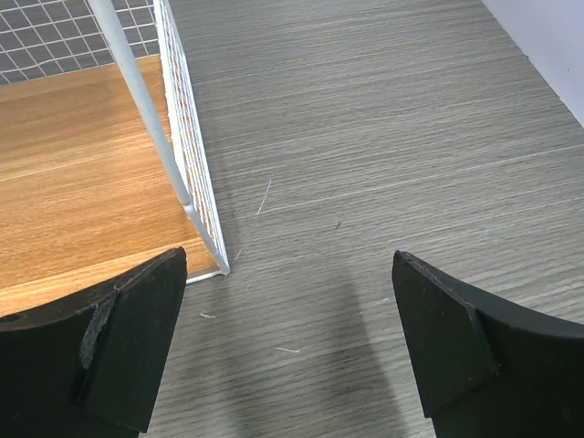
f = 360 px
Of point 331,304 and point 550,74, the camera is farther from point 550,74.
The picture puts point 85,78 at a depth of 11 in.
The real-world distance between point 340,414 and point 331,304 is approximately 2 in.
The distance from the camera to point 319,368 comes out to 7 in.
